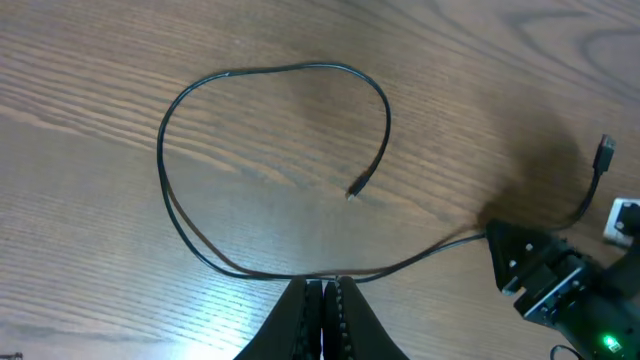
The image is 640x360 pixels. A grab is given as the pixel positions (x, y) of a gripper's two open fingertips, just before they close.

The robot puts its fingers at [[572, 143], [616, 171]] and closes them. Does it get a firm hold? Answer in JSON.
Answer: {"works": true}

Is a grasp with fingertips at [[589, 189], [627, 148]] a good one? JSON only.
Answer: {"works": false, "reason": "slips"}

